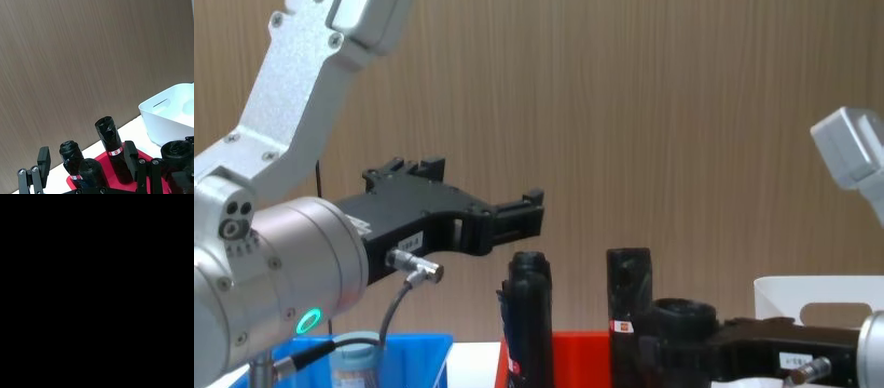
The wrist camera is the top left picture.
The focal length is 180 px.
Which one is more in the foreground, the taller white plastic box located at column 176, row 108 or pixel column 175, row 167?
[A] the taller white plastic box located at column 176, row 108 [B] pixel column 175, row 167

[B] pixel column 175, row 167

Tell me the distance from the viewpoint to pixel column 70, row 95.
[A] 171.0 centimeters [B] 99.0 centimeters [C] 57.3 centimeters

[C] 57.3 centimeters

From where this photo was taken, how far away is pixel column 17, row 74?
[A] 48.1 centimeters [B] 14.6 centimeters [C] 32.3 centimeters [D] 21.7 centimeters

[A] 48.1 centimeters

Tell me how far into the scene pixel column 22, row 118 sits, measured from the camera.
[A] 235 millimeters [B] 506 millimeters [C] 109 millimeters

[B] 506 millimeters

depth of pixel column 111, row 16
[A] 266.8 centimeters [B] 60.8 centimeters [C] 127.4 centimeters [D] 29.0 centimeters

[B] 60.8 centimeters

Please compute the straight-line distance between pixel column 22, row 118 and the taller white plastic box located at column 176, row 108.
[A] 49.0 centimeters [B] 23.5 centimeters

[A] 49.0 centimeters

